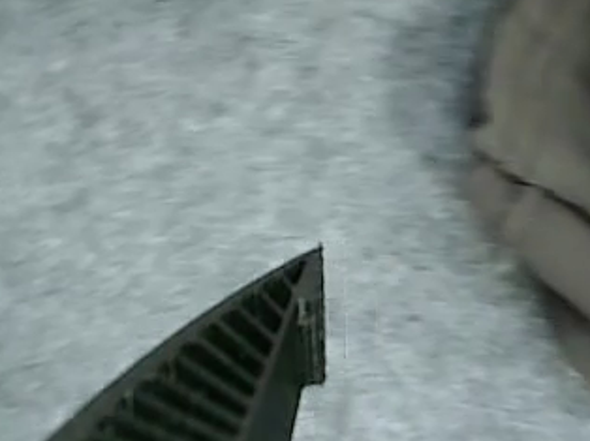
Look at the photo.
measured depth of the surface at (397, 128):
21.7 centimeters.
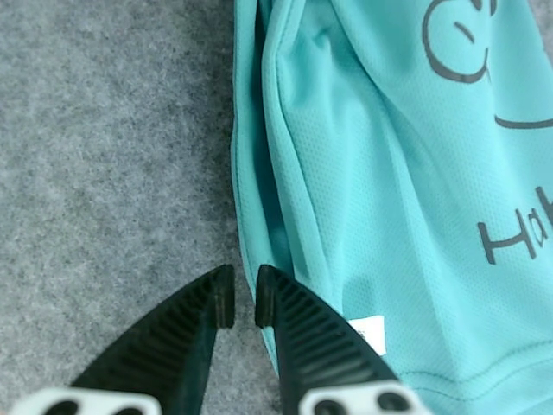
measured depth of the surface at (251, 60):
13.4 centimeters.
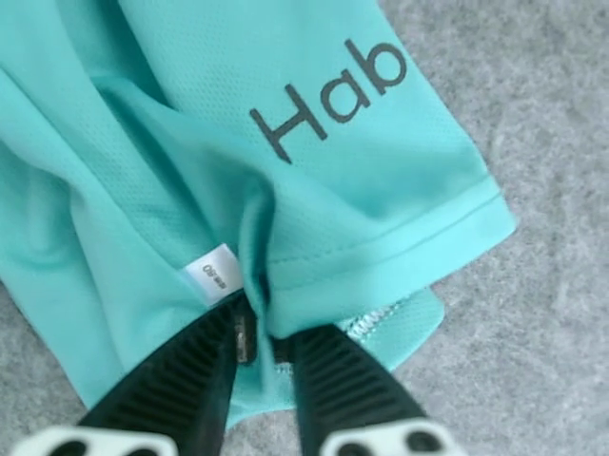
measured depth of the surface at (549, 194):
15.0 centimeters.
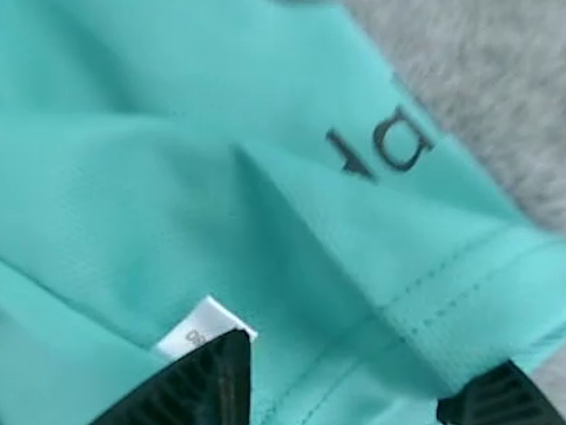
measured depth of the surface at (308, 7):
14.6 centimeters.
